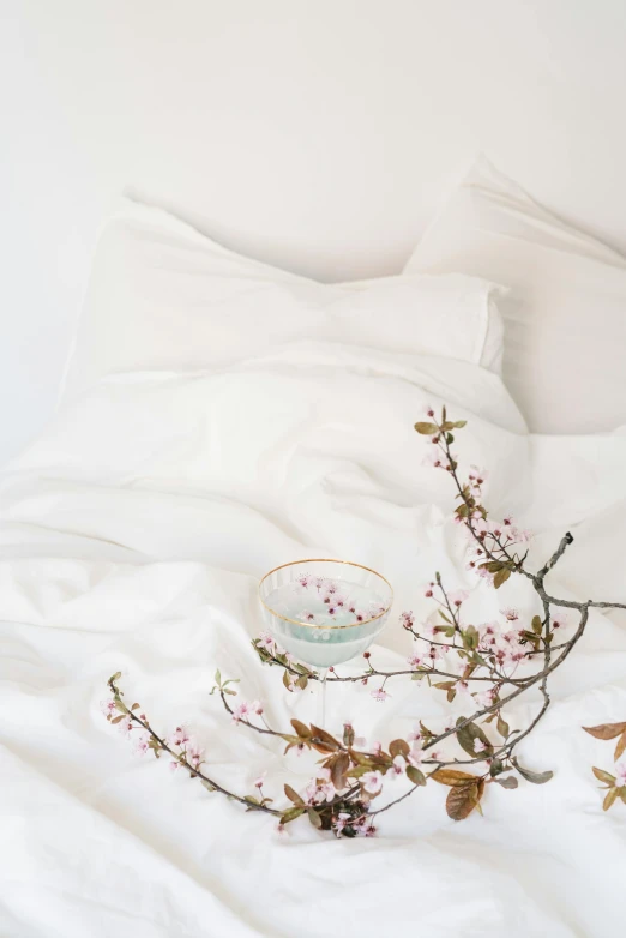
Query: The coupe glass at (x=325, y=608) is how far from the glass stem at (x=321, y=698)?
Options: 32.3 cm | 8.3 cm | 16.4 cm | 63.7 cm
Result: 8.3 cm
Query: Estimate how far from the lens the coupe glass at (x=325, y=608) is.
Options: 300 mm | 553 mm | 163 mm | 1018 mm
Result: 1018 mm
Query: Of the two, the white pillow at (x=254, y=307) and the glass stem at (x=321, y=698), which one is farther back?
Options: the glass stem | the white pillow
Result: the white pillow
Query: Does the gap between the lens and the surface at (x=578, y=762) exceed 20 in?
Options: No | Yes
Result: Yes
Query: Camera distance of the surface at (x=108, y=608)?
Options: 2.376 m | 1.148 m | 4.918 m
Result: 1.148 m
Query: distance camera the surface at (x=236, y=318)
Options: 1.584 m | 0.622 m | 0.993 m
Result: 1.584 m
